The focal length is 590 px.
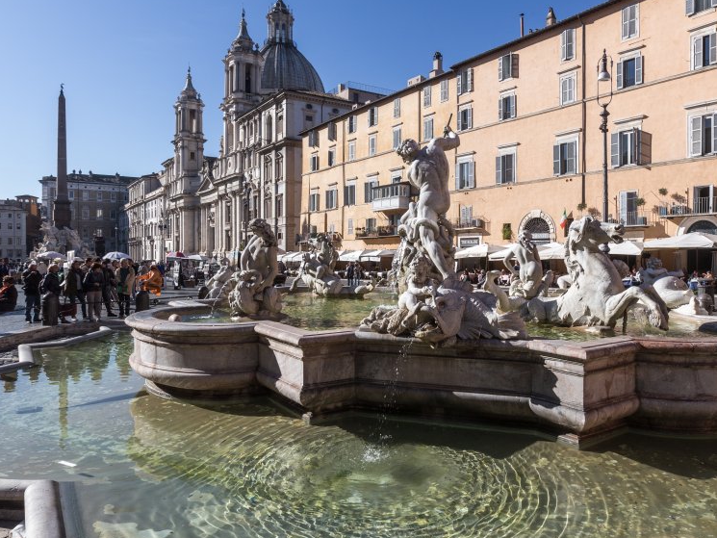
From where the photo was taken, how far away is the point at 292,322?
695 cm

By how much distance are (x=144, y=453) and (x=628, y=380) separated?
404cm

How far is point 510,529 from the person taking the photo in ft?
11.4

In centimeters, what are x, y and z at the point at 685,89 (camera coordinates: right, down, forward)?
(1433, -789, 2415)

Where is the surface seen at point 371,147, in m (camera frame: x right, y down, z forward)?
(1.10, -9.17, 44.17)

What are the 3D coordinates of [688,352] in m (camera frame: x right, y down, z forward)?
(2.71, 0.69, 4.58)

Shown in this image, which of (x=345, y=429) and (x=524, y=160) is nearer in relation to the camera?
(x=345, y=429)

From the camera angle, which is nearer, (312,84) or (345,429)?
(345,429)

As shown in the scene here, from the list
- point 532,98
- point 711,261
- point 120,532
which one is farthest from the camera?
point 532,98

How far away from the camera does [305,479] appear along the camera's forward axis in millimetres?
4306

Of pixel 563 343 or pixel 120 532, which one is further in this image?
pixel 563 343

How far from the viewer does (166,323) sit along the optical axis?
6.40m

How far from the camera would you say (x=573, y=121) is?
28.6 metres

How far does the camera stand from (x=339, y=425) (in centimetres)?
545

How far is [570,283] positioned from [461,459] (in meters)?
3.14

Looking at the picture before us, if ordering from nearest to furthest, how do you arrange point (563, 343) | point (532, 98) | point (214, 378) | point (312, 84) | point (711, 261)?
point (563, 343) < point (214, 378) < point (711, 261) < point (532, 98) < point (312, 84)

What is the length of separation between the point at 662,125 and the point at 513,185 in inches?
345

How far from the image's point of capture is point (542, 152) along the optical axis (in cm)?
3023

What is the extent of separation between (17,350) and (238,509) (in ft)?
27.9

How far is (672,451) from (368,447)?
2.47 metres

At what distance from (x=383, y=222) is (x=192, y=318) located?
113 ft

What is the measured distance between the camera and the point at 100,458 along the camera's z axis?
16.3 feet

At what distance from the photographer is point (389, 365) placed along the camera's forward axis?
5.53m
